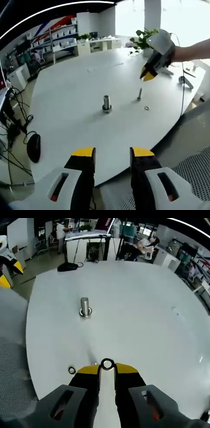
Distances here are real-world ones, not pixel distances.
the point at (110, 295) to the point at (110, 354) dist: 8.2 inches
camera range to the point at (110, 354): 8.7 inches
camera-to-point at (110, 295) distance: 12.8 inches
